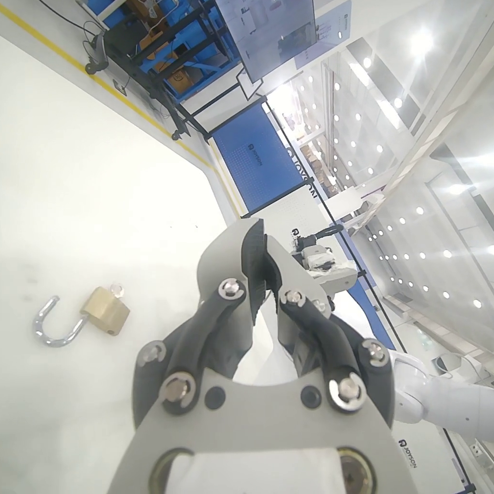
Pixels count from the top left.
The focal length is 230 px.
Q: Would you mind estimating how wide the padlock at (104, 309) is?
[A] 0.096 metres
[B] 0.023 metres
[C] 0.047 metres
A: C
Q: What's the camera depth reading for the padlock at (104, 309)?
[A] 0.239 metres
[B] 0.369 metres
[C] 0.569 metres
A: A
